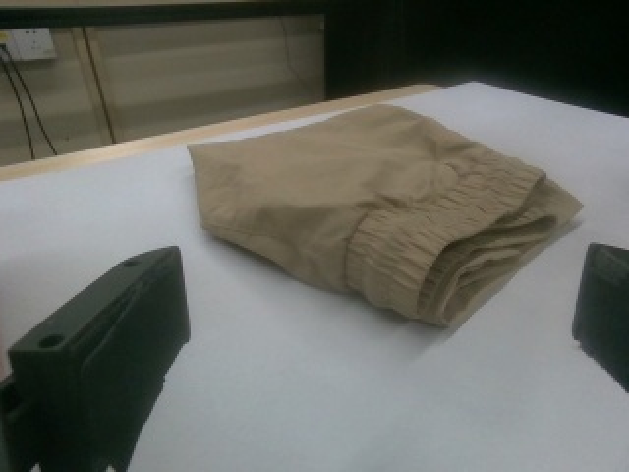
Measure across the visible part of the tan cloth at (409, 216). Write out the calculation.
True size ≈ 25.9 cm
Endpoints: (215, 143), (523, 259)
Size in pixels = sqrt((523 - 215)^2 + (259 - 143)^2) = 329 px
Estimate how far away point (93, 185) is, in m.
0.35
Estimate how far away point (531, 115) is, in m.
0.55
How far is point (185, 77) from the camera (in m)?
1.49
